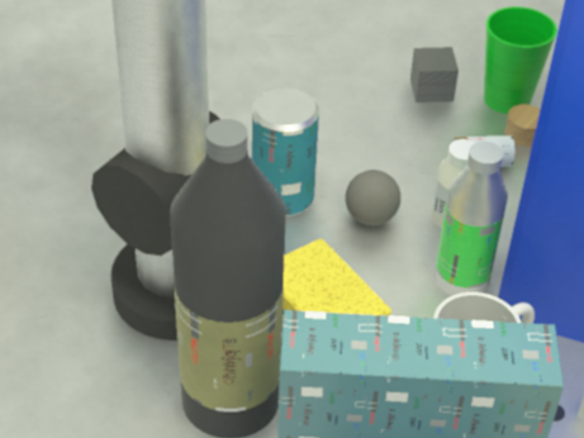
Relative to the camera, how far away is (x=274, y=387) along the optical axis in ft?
3.335

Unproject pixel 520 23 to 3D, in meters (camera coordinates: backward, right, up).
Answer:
(-1.346, 0.254, 0.218)

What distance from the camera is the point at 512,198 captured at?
126.1 centimetres

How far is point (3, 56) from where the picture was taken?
1.417m

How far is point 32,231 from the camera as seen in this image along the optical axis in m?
1.206

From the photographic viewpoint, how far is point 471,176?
1.070 meters

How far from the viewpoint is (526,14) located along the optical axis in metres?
1.338

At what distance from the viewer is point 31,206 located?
1232 mm

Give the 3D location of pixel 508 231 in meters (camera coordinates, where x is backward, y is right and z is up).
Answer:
(-1.225, 0.221, -0.012)

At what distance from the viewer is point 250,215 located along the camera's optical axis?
865 millimetres

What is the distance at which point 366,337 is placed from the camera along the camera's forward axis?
88.7 centimetres

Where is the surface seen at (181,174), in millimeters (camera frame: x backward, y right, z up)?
(-996, -93, 38)
